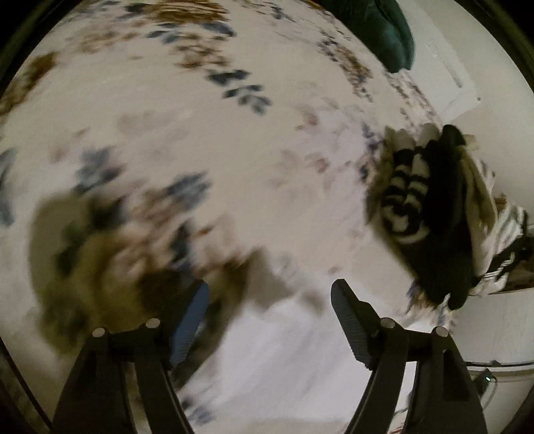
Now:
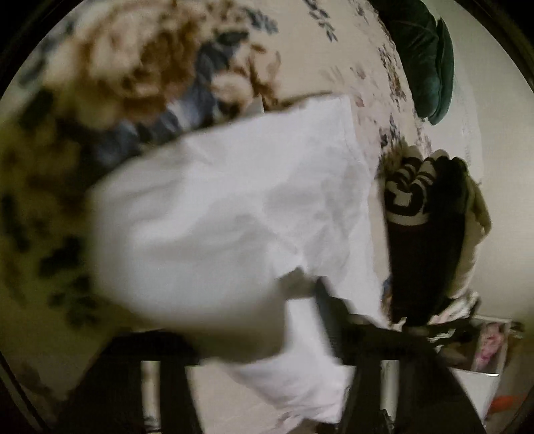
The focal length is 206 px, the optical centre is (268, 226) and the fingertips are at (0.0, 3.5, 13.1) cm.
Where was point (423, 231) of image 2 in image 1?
[429, 243]
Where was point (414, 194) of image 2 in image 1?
[410, 214]
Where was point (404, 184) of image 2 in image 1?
[400, 201]
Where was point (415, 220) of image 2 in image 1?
[418, 235]
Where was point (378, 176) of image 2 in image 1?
[369, 217]
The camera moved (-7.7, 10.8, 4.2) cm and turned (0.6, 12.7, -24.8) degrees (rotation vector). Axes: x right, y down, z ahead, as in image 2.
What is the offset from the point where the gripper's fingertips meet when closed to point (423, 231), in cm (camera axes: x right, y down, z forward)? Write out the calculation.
Same point in image 1: (429, 243)
Lens distortion: too large to triangulate
Estimated depth ≈ 23.7 cm
Right of the camera ≈ 22.7 cm
Down from the camera ≈ 0.7 cm
From the fingertips = (right, down, depth) - fingertips = (22.7, 0.7, 23.7) - (0.0, 3.5, 13.1) = (22.7, -2.8, 10.6) cm
Between the fingers? no
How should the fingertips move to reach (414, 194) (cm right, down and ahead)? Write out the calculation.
Same point in image 1: (410, 214)
Lens distortion: too large to triangulate
Estimated depth ≈ 23.9 cm
Right of the camera ≈ 21.1 cm
Down from the camera ≈ -4.7 cm
From the fingertips = (right, down, depth) - fingertips = (21.1, -4.7, 23.9) - (0.0, 3.5, 13.1) = (21.1, -8.2, 10.8) cm
Between the fingers? no
